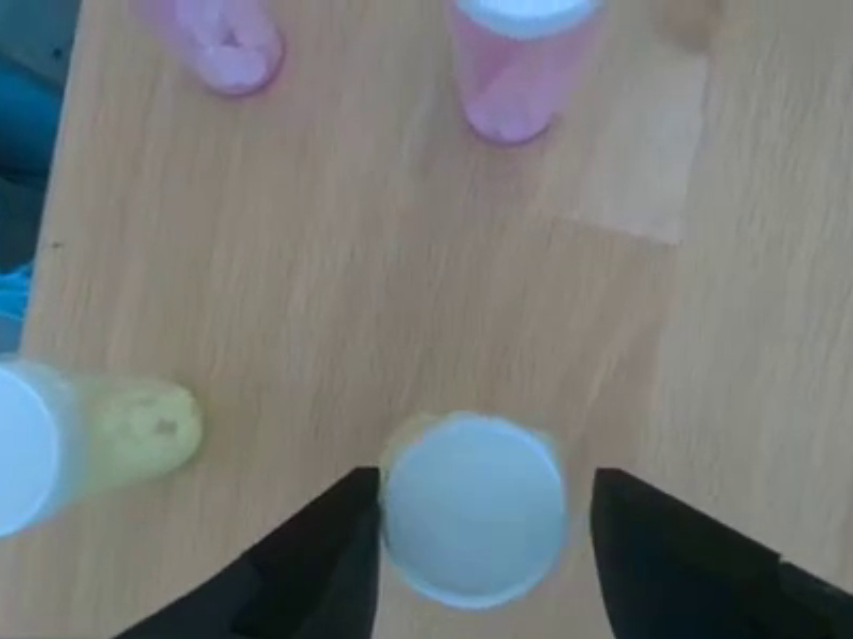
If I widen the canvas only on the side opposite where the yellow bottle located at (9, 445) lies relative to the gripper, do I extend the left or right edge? right
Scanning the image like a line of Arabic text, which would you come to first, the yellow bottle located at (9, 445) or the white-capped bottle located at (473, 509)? the white-capped bottle
